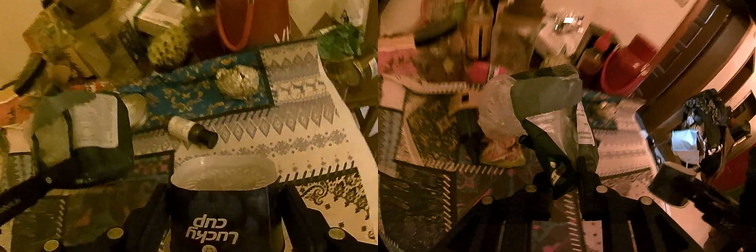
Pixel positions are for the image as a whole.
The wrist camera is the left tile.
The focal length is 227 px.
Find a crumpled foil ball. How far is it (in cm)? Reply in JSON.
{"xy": [237, 81], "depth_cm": 27.1}
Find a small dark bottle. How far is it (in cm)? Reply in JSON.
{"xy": [193, 132], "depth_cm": 26.4}
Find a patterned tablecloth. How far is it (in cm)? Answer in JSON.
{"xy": [304, 125], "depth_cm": 26.5}
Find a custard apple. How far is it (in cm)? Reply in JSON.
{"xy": [167, 48], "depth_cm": 32.4}
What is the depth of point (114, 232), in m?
0.073
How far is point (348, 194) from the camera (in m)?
0.204
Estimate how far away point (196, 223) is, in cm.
9.5
